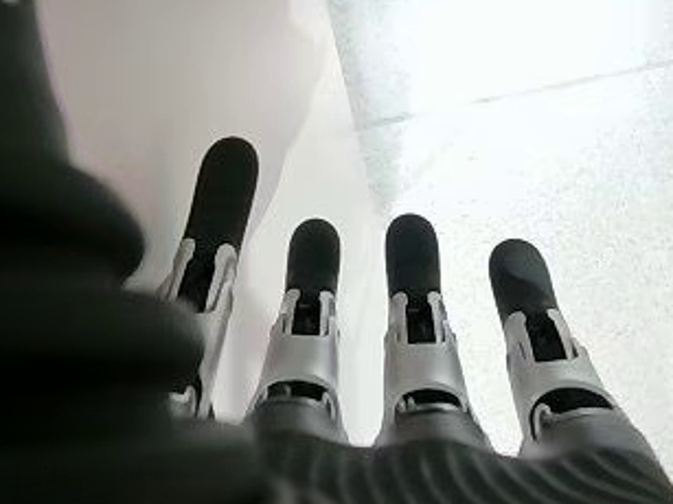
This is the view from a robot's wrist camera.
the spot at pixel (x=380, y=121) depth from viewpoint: 0.571 meters
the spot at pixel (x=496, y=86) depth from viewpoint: 0.561 meters
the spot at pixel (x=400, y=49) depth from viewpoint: 0.549 meters
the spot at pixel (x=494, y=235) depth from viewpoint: 0.610 meters
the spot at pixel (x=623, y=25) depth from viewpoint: 0.542 meters
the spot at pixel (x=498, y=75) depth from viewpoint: 0.557 meters
